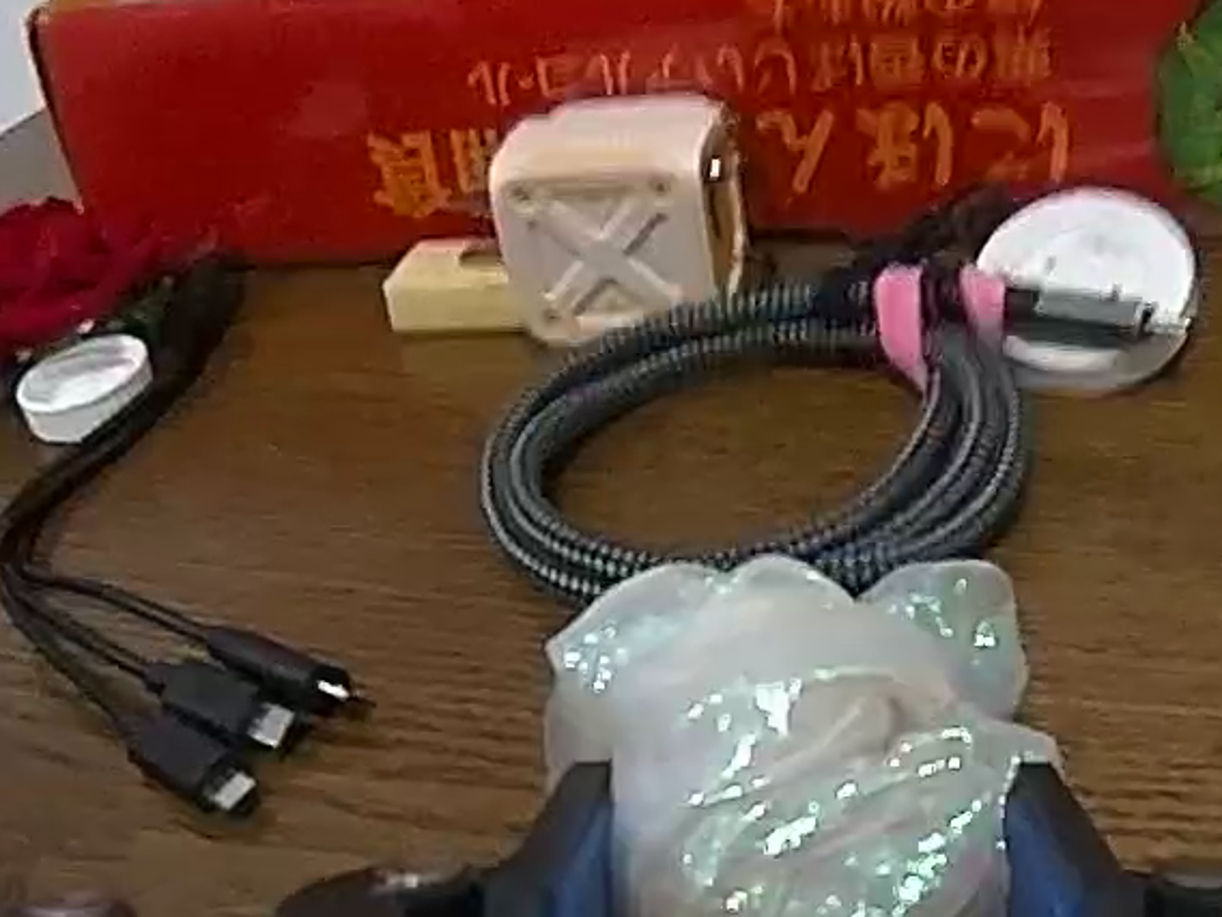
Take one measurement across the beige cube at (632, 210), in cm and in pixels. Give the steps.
Actual span ≈ 4.8 cm
Endpoints: (498, 242), (741, 185)
Span in the image = √((741 - 498)² + (242 - 185)²) = 250 px
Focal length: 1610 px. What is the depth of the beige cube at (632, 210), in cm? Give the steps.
Depth = focal length · actual span / span in the image = 1610 · 4.8 / 250 = 30.9 cm
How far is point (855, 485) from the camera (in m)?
0.263
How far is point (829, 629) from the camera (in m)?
0.137
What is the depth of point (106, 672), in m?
0.240
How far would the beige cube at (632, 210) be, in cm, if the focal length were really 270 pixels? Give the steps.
Depth = focal length · actual span / span in the image = 270 · 4.8 / 250 = 5.2 cm
